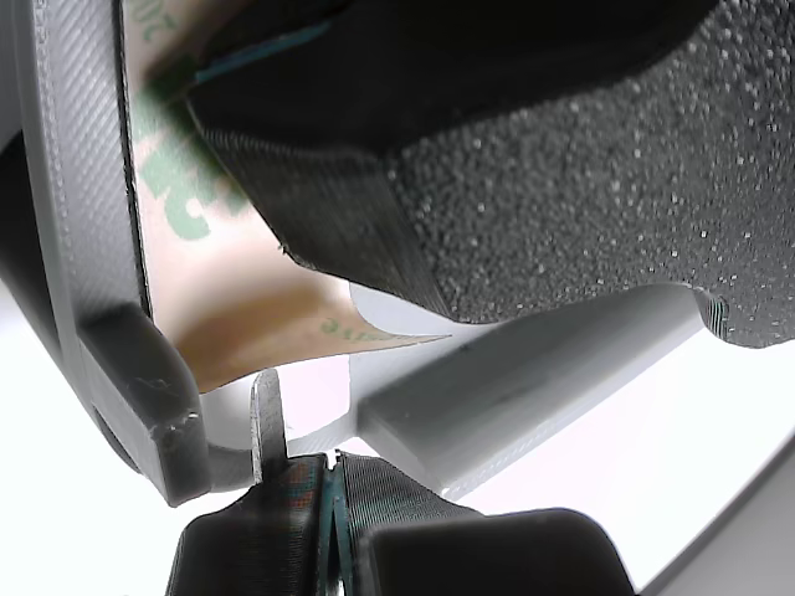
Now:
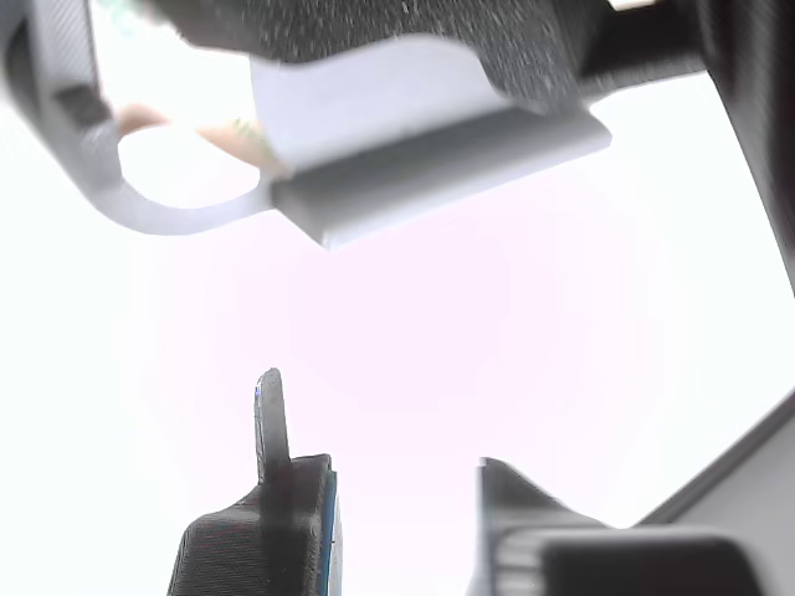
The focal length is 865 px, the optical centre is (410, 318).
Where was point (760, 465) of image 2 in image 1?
[734, 538]
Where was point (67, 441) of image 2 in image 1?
out of view
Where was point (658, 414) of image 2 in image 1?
[652, 513]
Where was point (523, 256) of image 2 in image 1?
hidden
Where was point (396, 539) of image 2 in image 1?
out of view
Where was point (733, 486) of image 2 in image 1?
[707, 561]
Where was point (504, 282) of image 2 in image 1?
hidden
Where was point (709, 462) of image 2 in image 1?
[688, 544]
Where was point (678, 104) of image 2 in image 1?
hidden
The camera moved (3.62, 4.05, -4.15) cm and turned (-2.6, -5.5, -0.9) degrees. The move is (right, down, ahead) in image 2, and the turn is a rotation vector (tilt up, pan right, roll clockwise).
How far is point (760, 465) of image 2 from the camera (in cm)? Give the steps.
Same point in image 1: (734, 538)
Lens distortion: too large to triangulate
Depth ~ 76.9 cm
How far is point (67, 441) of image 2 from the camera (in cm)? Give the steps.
Same point in image 1: out of view, so can't triangulate
Depth ~ 25.5 cm
